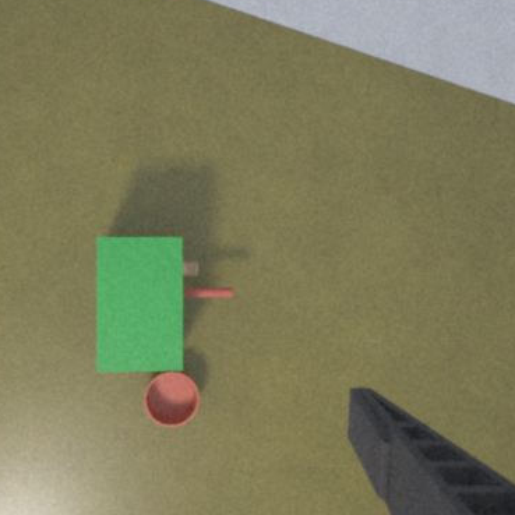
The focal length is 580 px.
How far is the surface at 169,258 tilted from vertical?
90°.

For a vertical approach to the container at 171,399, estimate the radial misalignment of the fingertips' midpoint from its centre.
9cm.

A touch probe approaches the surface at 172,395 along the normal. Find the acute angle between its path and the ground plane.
90°.

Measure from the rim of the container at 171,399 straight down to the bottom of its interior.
2cm.

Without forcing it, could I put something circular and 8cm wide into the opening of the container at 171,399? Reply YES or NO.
NO.

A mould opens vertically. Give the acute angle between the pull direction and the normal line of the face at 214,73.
0°.

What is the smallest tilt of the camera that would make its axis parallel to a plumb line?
10°.

